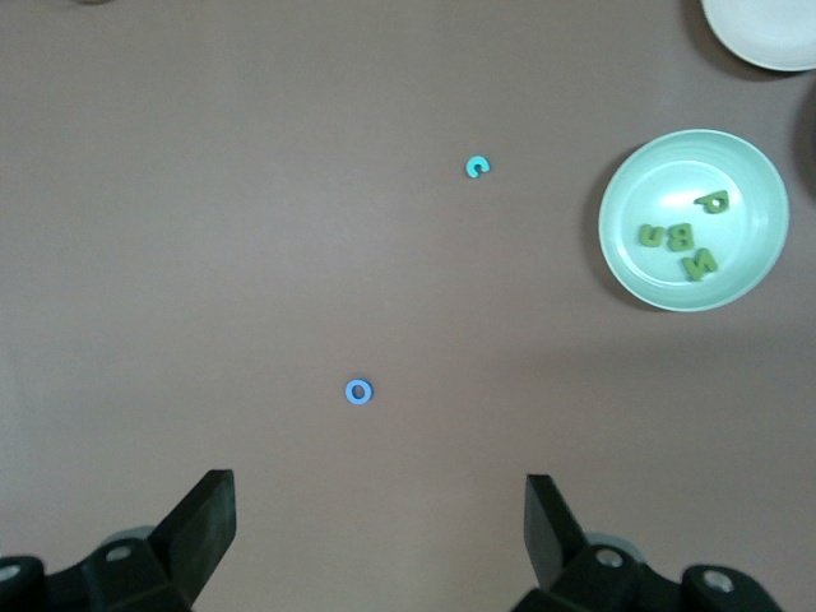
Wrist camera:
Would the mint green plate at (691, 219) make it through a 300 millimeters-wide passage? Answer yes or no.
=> Yes.
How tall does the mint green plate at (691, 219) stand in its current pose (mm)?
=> Around 24 millimeters.
